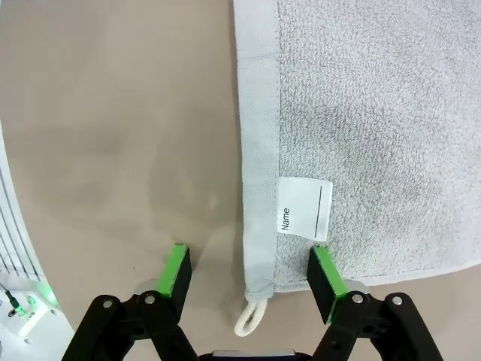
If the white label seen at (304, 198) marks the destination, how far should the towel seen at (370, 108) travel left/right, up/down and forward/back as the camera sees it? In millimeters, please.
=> left 30 mm; down 43 mm; forward 17 mm
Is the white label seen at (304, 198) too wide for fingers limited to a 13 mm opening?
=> yes
